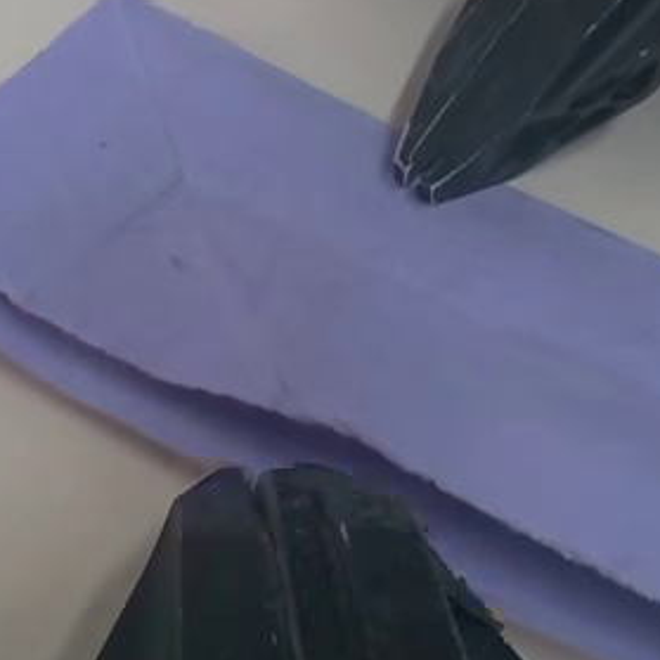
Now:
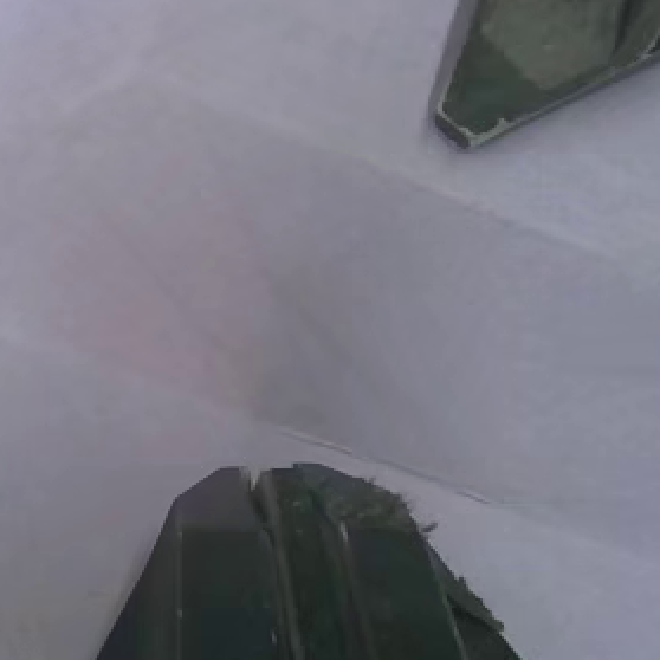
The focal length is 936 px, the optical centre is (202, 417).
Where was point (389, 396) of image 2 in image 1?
[576, 231]
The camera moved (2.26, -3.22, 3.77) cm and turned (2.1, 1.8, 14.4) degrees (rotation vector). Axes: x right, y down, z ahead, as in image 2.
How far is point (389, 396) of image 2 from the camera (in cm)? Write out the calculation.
Same point in image 1: (576, 231)
Lens distortion: small
With the camera's turn undone = (576, 231) rotated by (-2.1, -1.8, -14.4) degrees = (487, 186)
Shift in y = 186 - 396 = -210 px
Pixels from centre = 186 - 417 = -231 px
Depth = (focal length * move down - pixels from centre * move ahead) / shift = (936 * (-3.22) - (-231) * 3.77) / (-210) = (-3013.92 - (-870.87)) / (-210) = -2143.05 / (-210) = 10.2 cm
